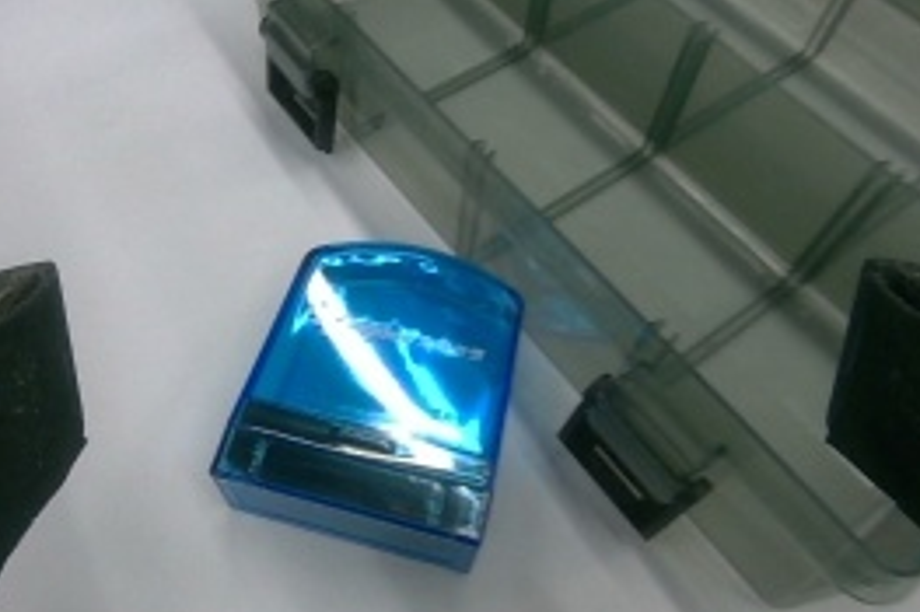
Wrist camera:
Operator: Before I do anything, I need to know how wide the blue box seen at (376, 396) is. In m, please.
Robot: Maybe 0.050 metres.
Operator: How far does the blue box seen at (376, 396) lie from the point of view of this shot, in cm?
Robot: About 14.6 centimetres from the camera.
